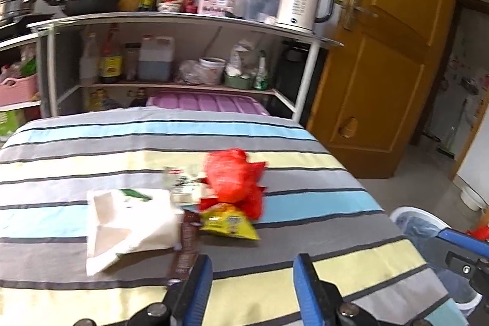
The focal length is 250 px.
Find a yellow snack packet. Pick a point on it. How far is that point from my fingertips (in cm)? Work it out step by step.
Where the fingertips would meet: pixel (250, 261), depth ~ 13.1 cm
Yellow snack packet: pixel (224, 220), depth ~ 22.7 cm
Forward = object depth - fingertip depth = 22.7 - 13.1 = 9.6 cm
Right of the fingertips ~ -2.4 cm
Down from the fingertips ~ -1.2 cm
Distance = sqrt(forward**2 + right**2 + down**2) = sqrt(9.6**2 + (-2.4)**2 + (-1.2)**2) = 10.0 cm
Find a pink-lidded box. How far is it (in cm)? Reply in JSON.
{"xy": [214, 1], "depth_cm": 79.4}
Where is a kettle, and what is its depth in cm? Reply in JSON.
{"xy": [299, 1], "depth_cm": 71.8}
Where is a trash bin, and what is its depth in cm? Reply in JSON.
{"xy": [418, 225], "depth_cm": 45.4}
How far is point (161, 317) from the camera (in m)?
0.072
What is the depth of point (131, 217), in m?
0.210
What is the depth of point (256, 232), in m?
0.253
